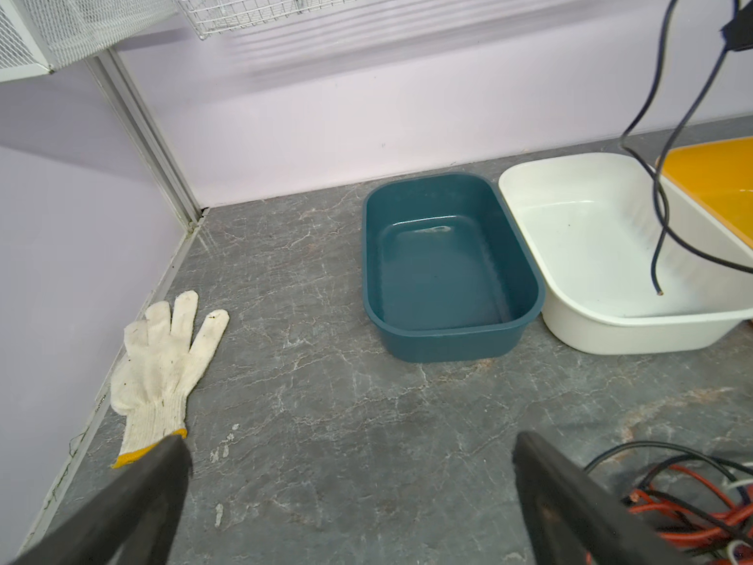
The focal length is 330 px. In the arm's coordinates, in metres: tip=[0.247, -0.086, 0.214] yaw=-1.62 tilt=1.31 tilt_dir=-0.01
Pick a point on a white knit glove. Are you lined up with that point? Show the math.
White knit glove: pixel (160, 368)
Going straight down, the gripper lands: below the image
Gap right in the image ≈ -0.248 m
Gap up in the image ≈ 0.182 m
Image right, in the arm's axes = (cos(yaw), sin(yaw)) = (cos(-1.62), sin(-1.62)) = (-0.049, -0.999)
Image up, in the arm's axes = (-sin(yaw), cos(yaw)) = (0.999, -0.049)
Move = gap right × image right + gap up × image up = -0.248 × (-0.049, -0.999) + 0.182 × (0.999, -0.049) = (0.194, 0.239) m
Target = tip + move = (0.247, -0.086) + (0.194, 0.239) = (0.441, 0.153) m
Length of the move = √(0.194² + 0.239²) = 0.308 m
Lined up (within 0.02 m)? 0.308 ≥ 0.02, so no
